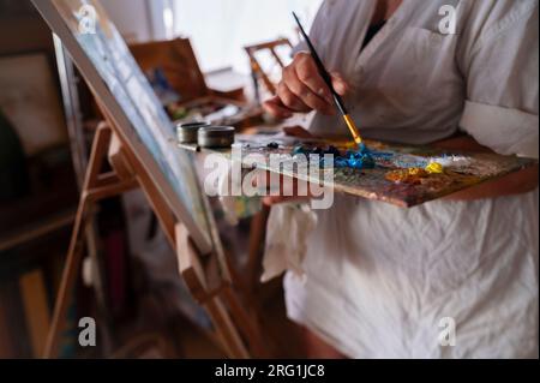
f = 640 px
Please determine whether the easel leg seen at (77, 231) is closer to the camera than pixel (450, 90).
No
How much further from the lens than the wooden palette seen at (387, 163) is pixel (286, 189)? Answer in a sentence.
Compared with the wooden palette seen at (387, 163), pixel (286, 189) is farther from the lens by 13.5 cm.
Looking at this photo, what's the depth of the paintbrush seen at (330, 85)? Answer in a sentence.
The camera is separated from the paintbrush seen at (330, 85) by 79.8 cm.
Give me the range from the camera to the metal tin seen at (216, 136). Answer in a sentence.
The metal tin seen at (216, 136) sits 80.9 cm from the camera.
